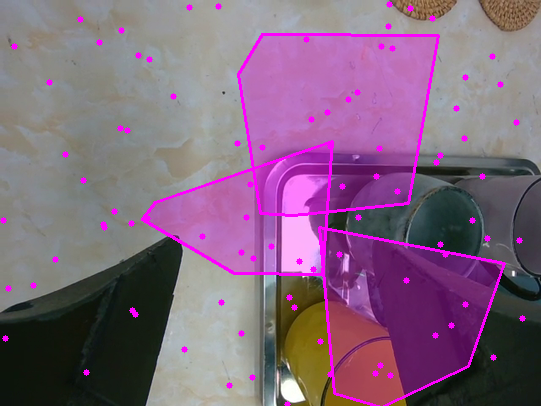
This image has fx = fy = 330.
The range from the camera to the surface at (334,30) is 295 mm.
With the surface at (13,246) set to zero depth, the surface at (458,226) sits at 42 mm.
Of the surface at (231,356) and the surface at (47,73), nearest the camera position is the surface at (47,73).
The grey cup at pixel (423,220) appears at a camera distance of 293 mm.
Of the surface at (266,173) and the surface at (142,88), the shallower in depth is the surface at (142,88).
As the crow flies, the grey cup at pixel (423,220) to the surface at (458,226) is 29 mm.
